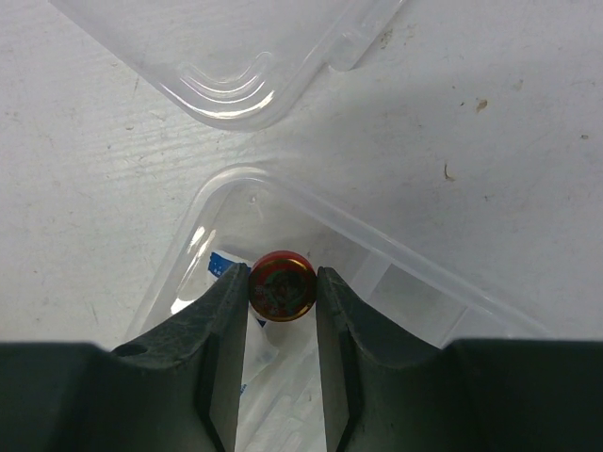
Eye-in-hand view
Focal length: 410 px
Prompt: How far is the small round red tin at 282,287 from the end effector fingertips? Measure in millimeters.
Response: roughly 6 millimeters

